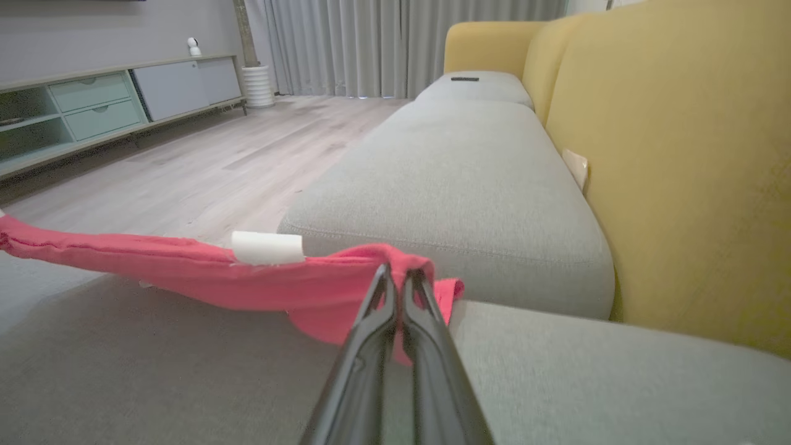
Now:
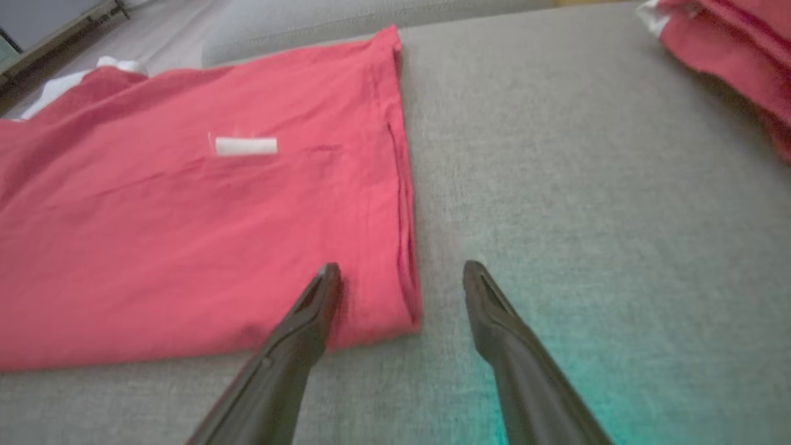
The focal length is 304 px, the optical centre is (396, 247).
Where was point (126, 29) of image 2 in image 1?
[241, 123]
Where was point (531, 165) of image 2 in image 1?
out of view
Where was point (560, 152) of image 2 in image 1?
out of view
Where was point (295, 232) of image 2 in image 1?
out of view
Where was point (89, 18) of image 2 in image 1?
[215, 107]
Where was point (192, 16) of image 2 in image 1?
[295, 130]
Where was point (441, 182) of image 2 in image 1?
out of view
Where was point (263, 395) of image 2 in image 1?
on the gripper
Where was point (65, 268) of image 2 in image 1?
out of view
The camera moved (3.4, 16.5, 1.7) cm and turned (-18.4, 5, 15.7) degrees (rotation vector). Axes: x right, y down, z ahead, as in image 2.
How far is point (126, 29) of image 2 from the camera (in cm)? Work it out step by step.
In image 1: (241, 123)
Lens distortion: too large to triangulate
Depth ≈ 199.1 cm
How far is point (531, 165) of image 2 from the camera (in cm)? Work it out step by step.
In image 1: out of view, so can't triangulate
Depth ≈ 13.2 cm
